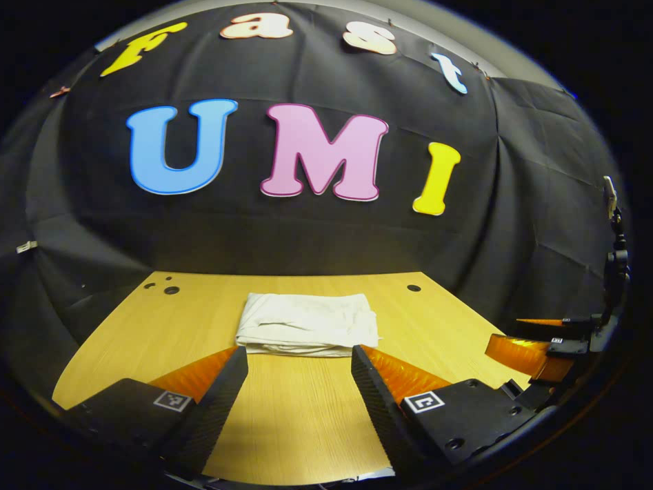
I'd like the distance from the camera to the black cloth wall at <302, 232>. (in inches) 26.8 inches
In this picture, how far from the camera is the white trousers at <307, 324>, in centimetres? 44.7 centimetres
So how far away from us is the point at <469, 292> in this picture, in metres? 0.877 metres
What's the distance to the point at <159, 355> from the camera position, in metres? 0.316 metres
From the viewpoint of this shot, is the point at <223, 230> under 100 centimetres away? Yes
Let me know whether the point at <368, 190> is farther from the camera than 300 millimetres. Yes
